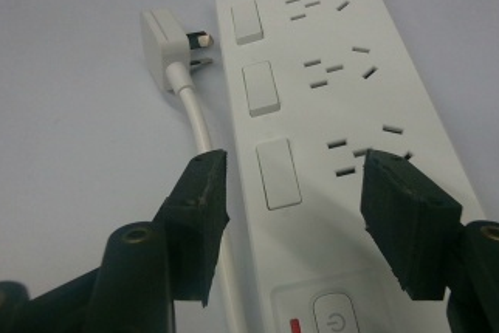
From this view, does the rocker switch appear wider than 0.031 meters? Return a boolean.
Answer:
False
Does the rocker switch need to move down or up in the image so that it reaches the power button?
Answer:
Down
